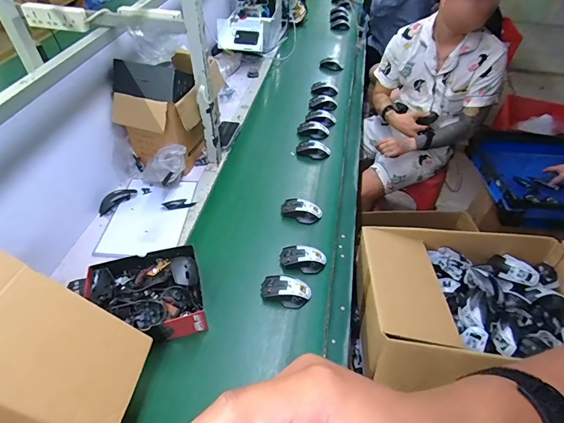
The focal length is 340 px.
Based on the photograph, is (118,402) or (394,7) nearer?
(118,402)

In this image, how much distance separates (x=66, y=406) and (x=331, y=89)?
139.8cm

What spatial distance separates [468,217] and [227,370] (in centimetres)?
120.7

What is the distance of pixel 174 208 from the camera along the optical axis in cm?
102.3

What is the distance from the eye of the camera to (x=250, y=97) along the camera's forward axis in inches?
57.56

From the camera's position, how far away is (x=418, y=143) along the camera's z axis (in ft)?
4.499

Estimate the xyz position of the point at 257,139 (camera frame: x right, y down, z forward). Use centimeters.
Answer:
(-8.9, -26.7, 127.8)

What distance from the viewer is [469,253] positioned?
3.331ft

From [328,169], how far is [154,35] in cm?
64.4

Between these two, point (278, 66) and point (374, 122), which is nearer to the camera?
point (374, 122)

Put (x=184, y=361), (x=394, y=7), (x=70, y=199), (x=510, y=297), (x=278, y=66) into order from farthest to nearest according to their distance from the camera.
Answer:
(x=394, y=7) > (x=278, y=66) > (x=70, y=199) > (x=510, y=297) > (x=184, y=361)

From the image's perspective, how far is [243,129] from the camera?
1290 millimetres

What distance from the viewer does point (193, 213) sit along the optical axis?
101.8 cm

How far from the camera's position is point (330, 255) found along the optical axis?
0.917 meters

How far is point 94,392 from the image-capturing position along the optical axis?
52.8 cm

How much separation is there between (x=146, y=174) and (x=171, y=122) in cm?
20.2

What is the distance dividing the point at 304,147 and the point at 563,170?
3.207ft

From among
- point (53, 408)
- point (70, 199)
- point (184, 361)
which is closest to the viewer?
point (53, 408)

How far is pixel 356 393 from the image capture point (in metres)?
0.165

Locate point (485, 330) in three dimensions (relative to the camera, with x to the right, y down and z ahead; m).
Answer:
(0.443, 0.259, 0.750)

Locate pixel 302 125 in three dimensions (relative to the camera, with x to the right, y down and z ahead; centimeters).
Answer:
(7.6, -32.9, 131.8)

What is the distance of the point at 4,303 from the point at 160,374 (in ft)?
1.073
